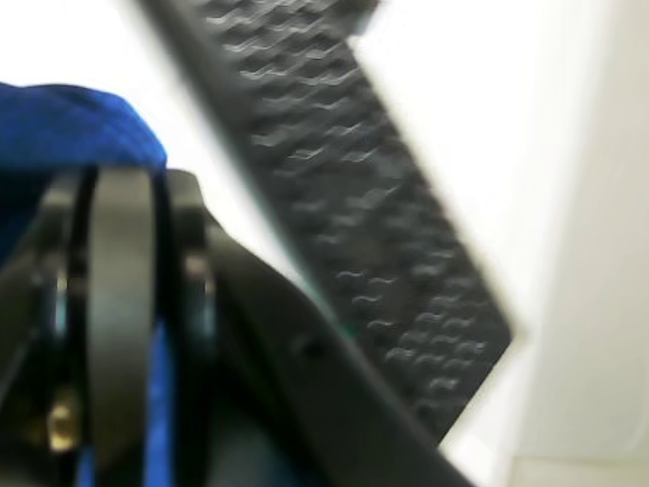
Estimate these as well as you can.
1. Does the spot at <472, 440> or the spot at <517, 230> sit farther from the camera?
The spot at <517, 230>
2. Does the spot at <218, 158> or the spot at <574, 274> sit farther from the camera?
The spot at <574, 274>
3. Does the spot at <328, 187> or the spot at <613, 406> sit farther from the camera?
The spot at <613, 406>
